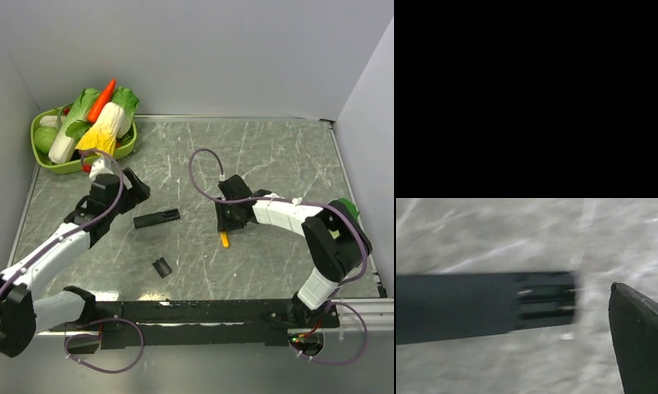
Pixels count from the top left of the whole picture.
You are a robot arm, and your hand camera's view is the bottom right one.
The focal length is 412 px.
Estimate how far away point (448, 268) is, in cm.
24.7
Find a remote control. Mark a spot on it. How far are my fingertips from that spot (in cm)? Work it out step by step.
Where the fingertips would meet: pixel (489, 290), depth ≈ 14.9 cm
Remote control: pixel (466, 307), depth ≈ 24.2 cm
Ahead = object depth − fingertip depth = 24.2 − 14.9 = 9.3 cm
Right of the fingertips ≈ -1.7 cm
Down from the fingertips ≈ 2.1 cm
Straight-line distance = √(ahead² + right² + down²) = √(9.3² + (-1.7)² + 2.1²) = 9.7 cm
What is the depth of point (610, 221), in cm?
31.5
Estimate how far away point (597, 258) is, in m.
0.310
